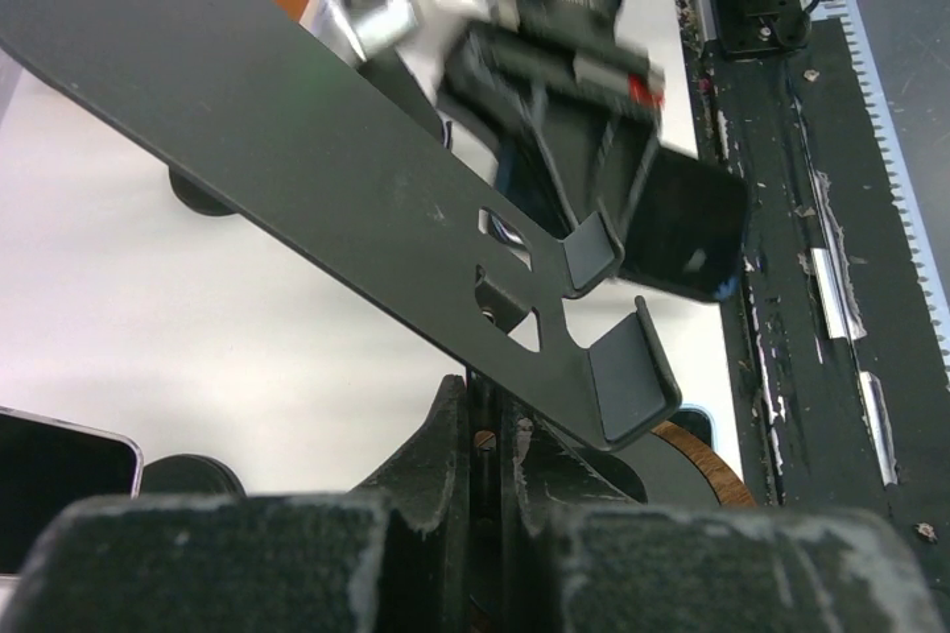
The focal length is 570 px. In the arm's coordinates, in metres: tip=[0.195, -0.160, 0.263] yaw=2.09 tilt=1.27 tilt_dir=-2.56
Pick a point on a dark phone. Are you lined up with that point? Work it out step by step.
Dark phone: pixel (16, 462)
Spot straight below the gripper: (489, 389)
Gap right in the picture ≈ -0.233 m
Gap up in the picture ≈ -0.001 m
Picture right, in the arm's axes = (cos(yaw), sin(yaw)) = (cos(2.09), sin(2.09)) = (-0.496, 0.868)
Picture up, in the arm's axes = (-sin(yaw), cos(yaw)) = (-0.868, -0.496)
Move = gap right · picture right + gap up · picture up = -0.233 · (-0.496, 0.868) + (-0.001) · (-0.868, -0.496) = (0.116, -0.202) m
New position = tip + move = (0.195, -0.160) + (0.116, -0.202) = (0.311, -0.362) m
Distance to move = √(0.116² + (-0.202)²) = 0.233 m
Lined up (within 0.02 m)? 0.233 ≥ 0.02, so no
